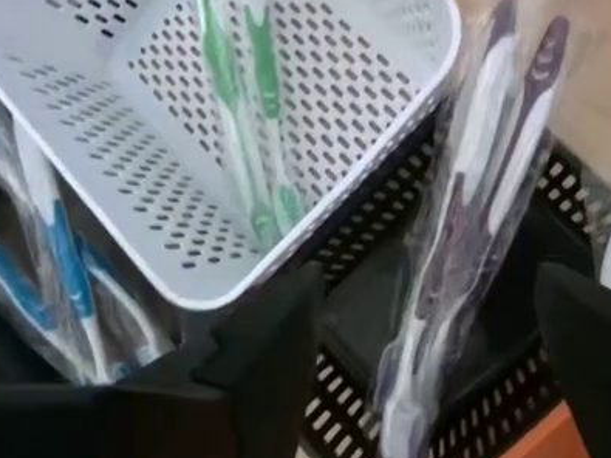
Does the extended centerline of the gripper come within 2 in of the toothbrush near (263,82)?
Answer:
no
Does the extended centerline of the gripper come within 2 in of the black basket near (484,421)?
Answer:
no
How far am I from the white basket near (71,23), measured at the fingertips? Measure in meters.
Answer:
0.25 m away.
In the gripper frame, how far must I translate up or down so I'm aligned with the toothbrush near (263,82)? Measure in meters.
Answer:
Shift 0.02 m up.
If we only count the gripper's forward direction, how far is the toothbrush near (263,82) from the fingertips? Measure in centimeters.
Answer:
Close to 17 cm.
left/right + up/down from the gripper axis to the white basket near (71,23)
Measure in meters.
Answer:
It's 0.17 m left and 0.05 m up.
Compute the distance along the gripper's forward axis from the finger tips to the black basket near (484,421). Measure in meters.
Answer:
Roughly 0.07 m ahead of the tips.
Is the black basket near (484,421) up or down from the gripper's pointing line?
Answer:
Shift down.
